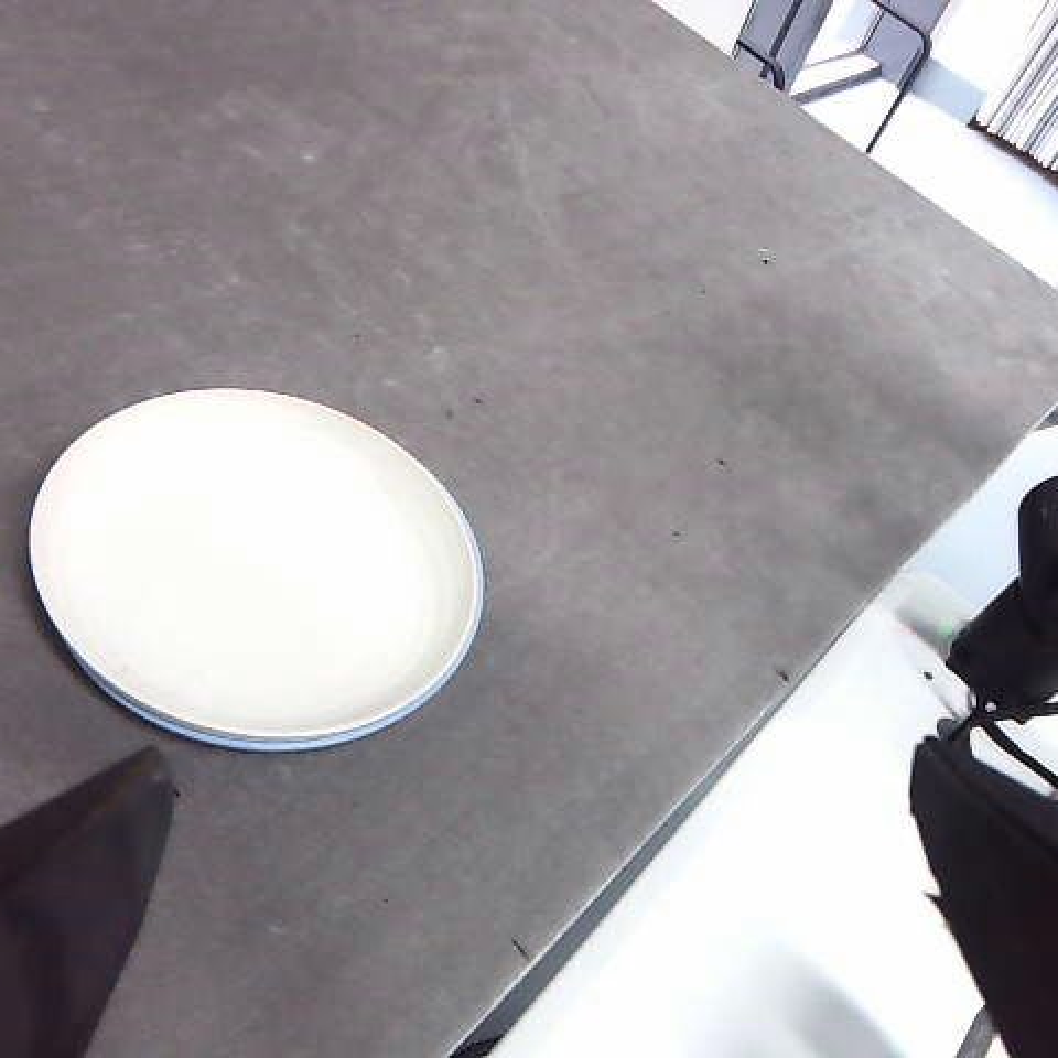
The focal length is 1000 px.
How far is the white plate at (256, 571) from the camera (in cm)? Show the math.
Real size ~ 20.9 cm
Edge pixels: (39, 499), (468, 642)
Apparent size = sqrt((468 - 39)**2 + (642 - 499)**2) = 452 px
Depth = focal length * real size / apparent size = 1000 * 20.9 / 452 = 46.2 cm
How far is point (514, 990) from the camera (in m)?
0.410
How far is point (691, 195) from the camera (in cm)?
86.7
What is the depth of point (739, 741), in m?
0.522
